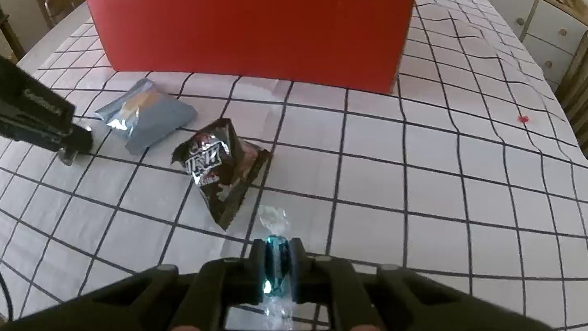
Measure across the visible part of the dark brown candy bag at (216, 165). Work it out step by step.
Physical span ~ 4.6 cm
Edges: (186, 140), (246, 191)
Apparent span = sqrt((246 - 186)**2 + (191 - 140)**2) = 79 px
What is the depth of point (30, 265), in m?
0.159
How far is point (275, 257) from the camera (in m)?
0.119
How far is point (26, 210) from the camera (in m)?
0.184
